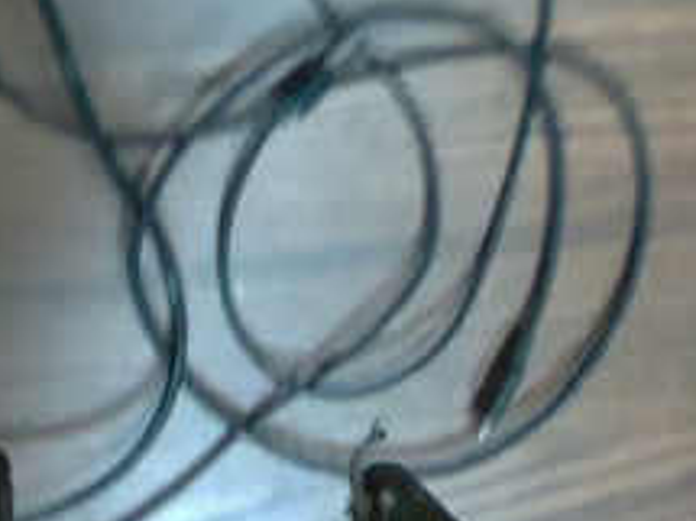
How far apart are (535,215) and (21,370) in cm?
18.9

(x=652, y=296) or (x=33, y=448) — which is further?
(x=652, y=296)

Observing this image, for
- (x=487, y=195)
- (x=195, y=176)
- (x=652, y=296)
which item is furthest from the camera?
(x=652, y=296)

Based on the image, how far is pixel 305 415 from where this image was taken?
1.284ft

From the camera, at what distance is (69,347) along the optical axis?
36.3 centimetres

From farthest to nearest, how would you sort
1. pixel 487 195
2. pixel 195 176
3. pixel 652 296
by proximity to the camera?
pixel 652 296, pixel 487 195, pixel 195 176

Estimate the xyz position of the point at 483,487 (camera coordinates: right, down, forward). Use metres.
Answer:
(0.049, 0.084, 0.417)

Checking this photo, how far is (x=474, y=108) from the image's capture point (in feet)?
1.21

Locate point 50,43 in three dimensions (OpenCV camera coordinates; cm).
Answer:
(-9.7, -7.0, 32.8)

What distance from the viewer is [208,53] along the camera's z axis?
34.1cm

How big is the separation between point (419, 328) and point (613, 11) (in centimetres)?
12.9

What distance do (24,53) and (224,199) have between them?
83mm

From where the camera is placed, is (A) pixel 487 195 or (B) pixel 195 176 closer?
(B) pixel 195 176

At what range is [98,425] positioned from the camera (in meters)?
0.38

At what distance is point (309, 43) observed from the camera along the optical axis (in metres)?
0.35

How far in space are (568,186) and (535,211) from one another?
0.01 m

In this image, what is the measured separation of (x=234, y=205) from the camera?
14.16 inches

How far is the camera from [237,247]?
1.197ft

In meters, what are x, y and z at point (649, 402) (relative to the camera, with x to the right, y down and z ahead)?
(0.110, 0.052, 0.421)

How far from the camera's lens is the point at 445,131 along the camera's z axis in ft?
1.21

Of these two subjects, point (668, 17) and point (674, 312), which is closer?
point (668, 17)

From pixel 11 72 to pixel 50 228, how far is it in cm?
5.4

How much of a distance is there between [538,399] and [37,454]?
0.605ft
